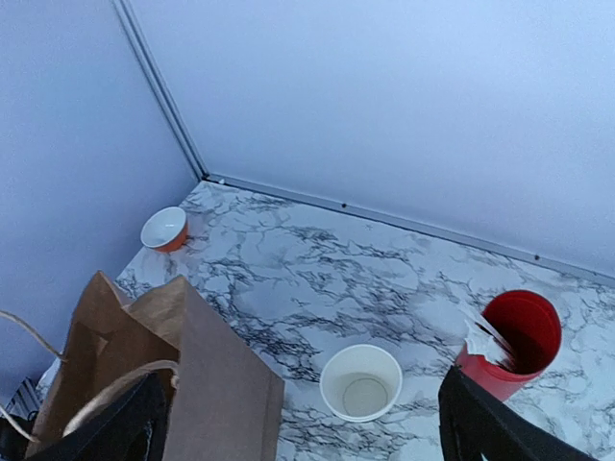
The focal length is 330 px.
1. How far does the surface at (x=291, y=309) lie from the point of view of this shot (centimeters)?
I'd estimate 55.2 centimeters.
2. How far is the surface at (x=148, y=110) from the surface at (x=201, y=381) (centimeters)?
Roughly 71.5 centimeters.
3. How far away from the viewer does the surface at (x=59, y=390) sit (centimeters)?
The surface at (x=59, y=390) sits about 19.7 centimeters away.
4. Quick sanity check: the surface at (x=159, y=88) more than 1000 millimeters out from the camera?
no
